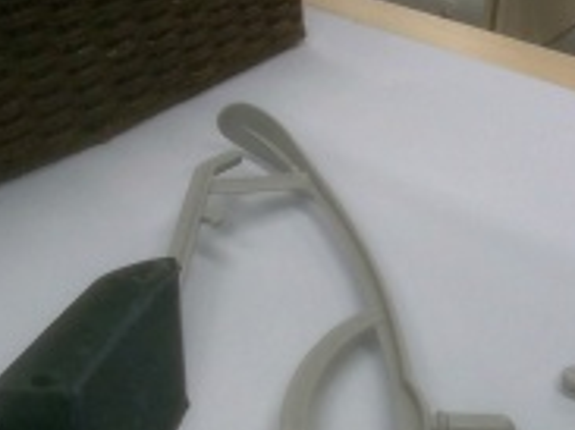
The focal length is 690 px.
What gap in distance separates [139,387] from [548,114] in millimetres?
386

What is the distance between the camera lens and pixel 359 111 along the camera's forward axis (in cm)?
43.0

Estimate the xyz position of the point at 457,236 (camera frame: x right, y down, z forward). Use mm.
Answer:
(83, 11, 328)

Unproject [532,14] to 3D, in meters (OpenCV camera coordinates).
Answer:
(0.665, -0.543, 1.827)

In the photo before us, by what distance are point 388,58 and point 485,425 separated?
12.71 inches

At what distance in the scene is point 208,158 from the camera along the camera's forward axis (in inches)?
15.62

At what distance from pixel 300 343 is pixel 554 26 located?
6.362 ft

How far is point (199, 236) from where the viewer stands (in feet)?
1.113

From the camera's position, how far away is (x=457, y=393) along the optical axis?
25.2 cm

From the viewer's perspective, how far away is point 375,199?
355 millimetres

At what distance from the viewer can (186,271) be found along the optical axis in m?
0.313

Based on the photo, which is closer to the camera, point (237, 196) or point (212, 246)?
point (212, 246)

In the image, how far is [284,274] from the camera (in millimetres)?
313

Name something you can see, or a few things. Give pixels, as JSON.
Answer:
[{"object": "hanger", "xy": [356, 252]}]

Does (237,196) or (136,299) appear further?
(237,196)

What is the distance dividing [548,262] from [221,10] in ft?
0.865

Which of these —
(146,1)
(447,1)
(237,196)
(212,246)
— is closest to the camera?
(212,246)

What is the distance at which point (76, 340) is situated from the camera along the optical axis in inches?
3.13
